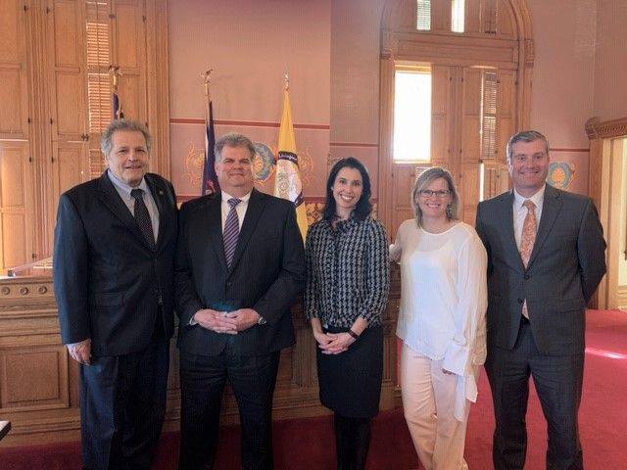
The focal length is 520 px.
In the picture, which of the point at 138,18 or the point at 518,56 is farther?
the point at 518,56

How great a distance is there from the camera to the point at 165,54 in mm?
5160

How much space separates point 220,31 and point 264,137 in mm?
1132

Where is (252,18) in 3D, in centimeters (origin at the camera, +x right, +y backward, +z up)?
(-62, -527, 221)

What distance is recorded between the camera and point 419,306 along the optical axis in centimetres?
223

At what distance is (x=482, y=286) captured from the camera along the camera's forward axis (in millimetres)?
2139

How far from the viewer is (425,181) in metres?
2.20

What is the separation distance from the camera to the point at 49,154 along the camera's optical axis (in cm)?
518

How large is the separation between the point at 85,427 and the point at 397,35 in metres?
5.66

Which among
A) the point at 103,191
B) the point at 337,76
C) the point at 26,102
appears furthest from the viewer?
the point at 337,76

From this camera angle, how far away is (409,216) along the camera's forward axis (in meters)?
6.61

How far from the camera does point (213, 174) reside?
500 centimetres

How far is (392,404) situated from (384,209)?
3.76 m

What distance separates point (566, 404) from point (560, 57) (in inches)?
238

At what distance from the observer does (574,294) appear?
7.25 feet

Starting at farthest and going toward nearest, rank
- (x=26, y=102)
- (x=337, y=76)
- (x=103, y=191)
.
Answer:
(x=337, y=76)
(x=26, y=102)
(x=103, y=191)

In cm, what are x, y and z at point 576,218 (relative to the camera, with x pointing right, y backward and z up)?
(111, -218, 7)

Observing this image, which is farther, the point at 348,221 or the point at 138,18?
the point at 138,18

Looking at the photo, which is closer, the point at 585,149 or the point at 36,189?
the point at 36,189

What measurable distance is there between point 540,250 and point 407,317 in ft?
2.08

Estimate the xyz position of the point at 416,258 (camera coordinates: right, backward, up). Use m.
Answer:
(0.44, -2.22, -0.10)

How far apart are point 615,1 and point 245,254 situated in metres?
6.89

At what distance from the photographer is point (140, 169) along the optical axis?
7.00 ft
